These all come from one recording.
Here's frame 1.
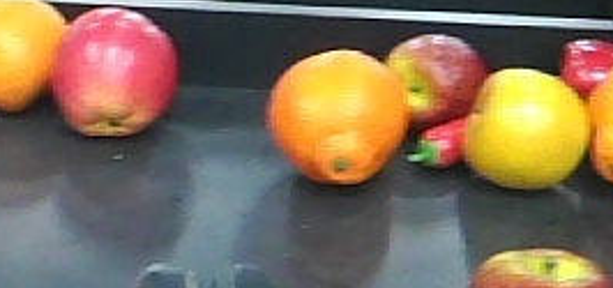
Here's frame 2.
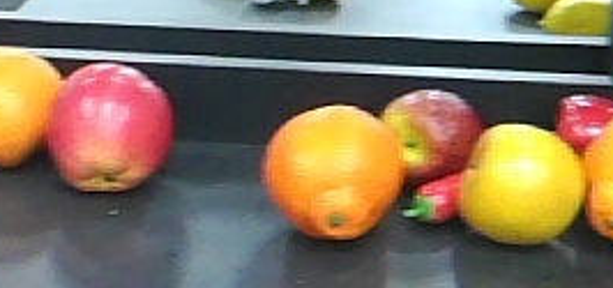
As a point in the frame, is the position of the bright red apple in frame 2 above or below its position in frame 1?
below
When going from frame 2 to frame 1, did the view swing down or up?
down
